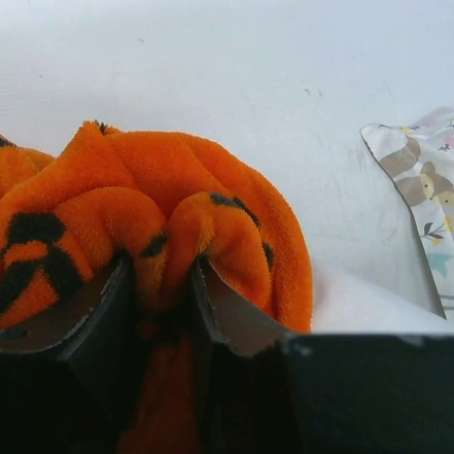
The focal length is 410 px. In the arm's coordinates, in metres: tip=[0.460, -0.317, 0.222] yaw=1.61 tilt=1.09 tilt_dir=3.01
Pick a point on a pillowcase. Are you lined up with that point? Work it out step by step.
Pillowcase: at (159, 197)
Spot straight below the gripper: (163, 258)
Offset right in the image ≈ -0.005 m
Offset up in the image ≈ 0.020 m
Image right, in the arm's axes = (cos(yaw), sin(yaw)) = (cos(1.61), sin(1.61)) = (-0.039, 0.999)
Image up, in the arm's axes = (-sin(yaw), cos(yaw)) = (-0.999, -0.039)
Move = offset right * image right + offset up * image up = -0.005 * (-0.039, 0.999) + 0.020 * (-0.999, -0.039) = (-0.020, -0.006) m
Goal = tip + move = (0.460, -0.317) + (-0.020, -0.006) = (0.440, -0.323) m
Distance to move = sqrt((-0.020)^2 + (-0.006)^2) = 0.021 m
Lined up (within 0.02 m)? 0.021 >= 0.02, so no
